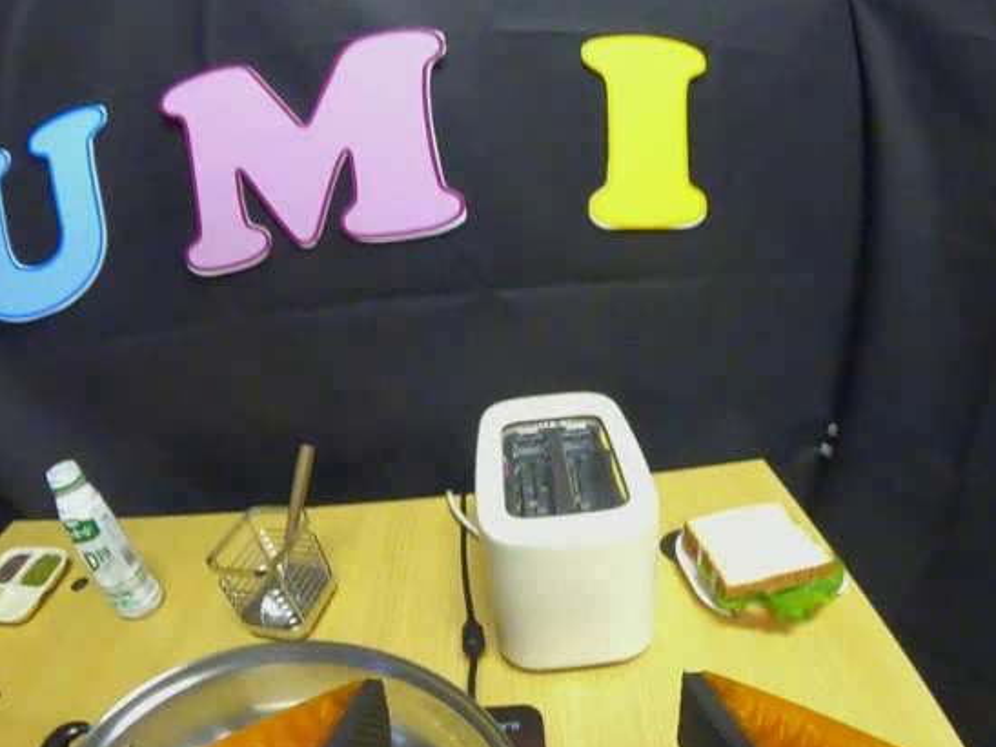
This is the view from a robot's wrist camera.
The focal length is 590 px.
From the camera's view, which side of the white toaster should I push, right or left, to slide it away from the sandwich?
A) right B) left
A)
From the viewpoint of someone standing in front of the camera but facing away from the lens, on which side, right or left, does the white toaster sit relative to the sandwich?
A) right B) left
B)
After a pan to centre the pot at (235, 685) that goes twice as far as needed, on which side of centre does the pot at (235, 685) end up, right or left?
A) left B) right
B)
